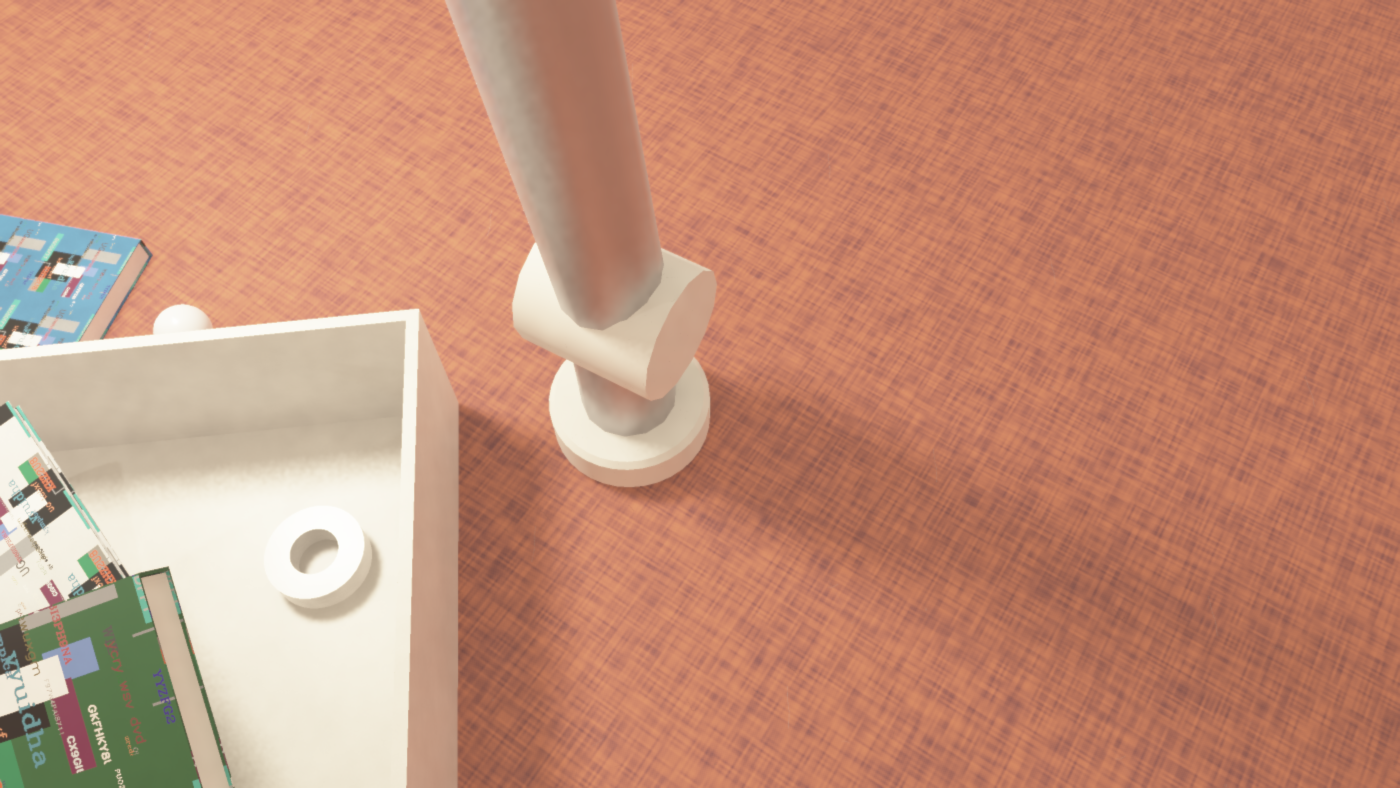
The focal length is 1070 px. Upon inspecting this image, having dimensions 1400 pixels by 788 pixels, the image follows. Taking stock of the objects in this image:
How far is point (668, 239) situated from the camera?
0.849 meters

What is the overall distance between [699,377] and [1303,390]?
17.22 inches

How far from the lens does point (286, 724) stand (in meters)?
0.660

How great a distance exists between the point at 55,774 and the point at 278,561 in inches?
7.83

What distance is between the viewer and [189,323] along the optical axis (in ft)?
2.533

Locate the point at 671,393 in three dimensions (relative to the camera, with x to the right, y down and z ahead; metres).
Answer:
(-0.019, 0.000, 0.714)

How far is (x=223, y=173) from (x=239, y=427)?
0.257 m

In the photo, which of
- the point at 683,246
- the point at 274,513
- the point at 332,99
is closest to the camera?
the point at 274,513

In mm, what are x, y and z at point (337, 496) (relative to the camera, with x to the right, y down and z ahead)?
(-250, 71, 737)

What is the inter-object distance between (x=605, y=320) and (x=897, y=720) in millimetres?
305

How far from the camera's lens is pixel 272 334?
0.666 meters

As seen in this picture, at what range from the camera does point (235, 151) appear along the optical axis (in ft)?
2.963

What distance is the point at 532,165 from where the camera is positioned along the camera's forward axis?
1.547ft

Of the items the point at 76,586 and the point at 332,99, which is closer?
the point at 76,586

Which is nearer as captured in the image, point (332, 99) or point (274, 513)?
point (274, 513)

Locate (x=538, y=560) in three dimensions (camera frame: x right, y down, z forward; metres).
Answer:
(-0.108, 0.111, 0.715)

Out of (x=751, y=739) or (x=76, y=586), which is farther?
(x=751, y=739)

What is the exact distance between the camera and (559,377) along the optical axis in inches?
29.35

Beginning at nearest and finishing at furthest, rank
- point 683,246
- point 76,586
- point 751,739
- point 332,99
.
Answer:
1. point 76,586
2. point 751,739
3. point 683,246
4. point 332,99

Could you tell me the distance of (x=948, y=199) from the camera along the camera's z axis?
2.841 ft

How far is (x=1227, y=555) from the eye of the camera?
71.0 centimetres

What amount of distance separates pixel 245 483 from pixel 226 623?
0.101 metres

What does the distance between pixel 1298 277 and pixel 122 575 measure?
832 mm
